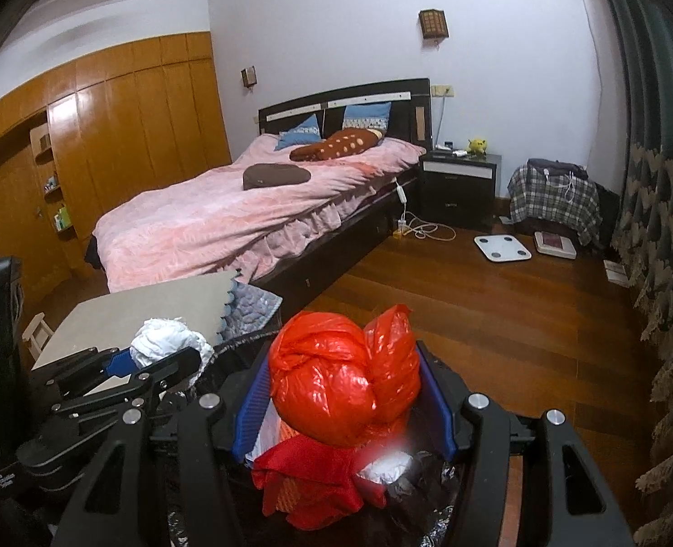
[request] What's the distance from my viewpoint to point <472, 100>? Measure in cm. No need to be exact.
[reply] 149 cm
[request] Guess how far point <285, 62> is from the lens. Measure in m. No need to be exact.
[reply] 2.19 m
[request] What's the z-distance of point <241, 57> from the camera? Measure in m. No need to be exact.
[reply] 2.44 m
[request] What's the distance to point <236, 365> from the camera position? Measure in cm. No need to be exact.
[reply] 34 cm
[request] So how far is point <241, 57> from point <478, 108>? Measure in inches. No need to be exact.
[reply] 107 in
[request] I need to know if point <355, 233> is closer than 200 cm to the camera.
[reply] Yep
